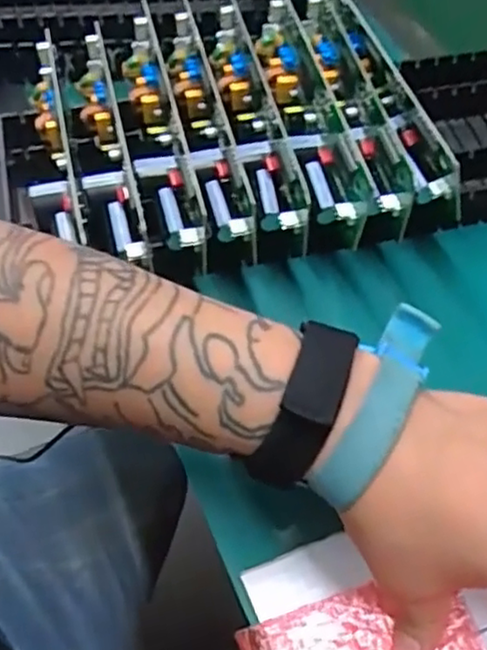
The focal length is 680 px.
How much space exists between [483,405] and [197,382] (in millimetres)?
126

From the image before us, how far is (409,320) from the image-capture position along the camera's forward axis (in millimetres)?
299

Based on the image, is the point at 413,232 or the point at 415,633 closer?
the point at 415,633

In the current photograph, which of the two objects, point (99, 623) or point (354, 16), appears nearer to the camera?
point (354, 16)

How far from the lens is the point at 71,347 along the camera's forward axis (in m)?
0.262

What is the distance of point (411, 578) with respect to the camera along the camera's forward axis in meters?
0.265

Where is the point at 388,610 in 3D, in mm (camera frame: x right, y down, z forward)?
(71, 140, 323)

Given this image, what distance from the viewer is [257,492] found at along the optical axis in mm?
354

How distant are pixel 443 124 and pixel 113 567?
1.481ft

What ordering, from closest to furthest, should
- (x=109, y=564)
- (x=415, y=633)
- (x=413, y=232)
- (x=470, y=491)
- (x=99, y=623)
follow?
(x=470, y=491) → (x=415, y=633) → (x=413, y=232) → (x=99, y=623) → (x=109, y=564)

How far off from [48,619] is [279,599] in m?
0.224

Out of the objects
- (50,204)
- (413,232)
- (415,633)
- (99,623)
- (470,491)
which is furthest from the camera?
(99,623)

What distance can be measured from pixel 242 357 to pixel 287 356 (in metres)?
0.018

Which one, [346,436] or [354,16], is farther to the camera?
[354,16]

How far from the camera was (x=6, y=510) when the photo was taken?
0.549 meters

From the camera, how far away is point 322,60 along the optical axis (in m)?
0.481

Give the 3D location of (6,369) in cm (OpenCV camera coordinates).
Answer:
(-9.1, 1.8, 26.4)

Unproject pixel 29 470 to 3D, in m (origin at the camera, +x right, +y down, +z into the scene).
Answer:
(-0.191, 0.130, 0.605)

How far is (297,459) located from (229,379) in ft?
0.139

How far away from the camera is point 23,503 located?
56.7 cm

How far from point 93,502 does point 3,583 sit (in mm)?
137

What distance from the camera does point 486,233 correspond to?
468 millimetres

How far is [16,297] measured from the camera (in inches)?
10.25
